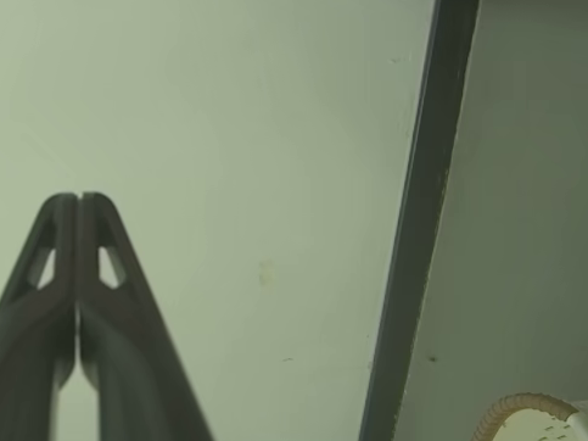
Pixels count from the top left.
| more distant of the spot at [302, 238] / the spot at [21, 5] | spot at [302, 238] |
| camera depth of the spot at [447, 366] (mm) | 773 |
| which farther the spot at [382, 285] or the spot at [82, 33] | spot at [382, 285] |
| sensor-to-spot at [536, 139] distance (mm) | 639 |
